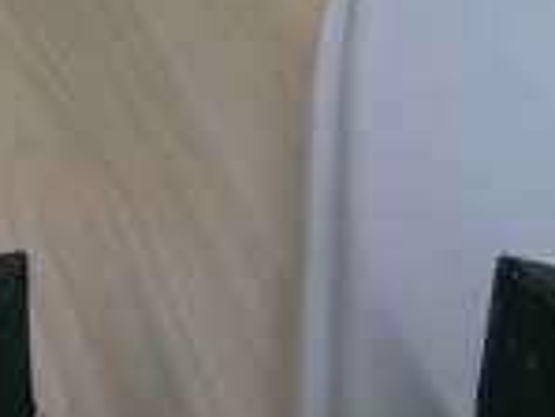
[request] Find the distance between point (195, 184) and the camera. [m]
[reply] 0.168 meters.
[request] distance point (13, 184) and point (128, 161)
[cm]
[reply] 2.5 centimeters.
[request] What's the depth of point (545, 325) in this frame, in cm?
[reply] 8.7 centimeters.
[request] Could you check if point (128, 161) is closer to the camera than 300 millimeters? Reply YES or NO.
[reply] YES.
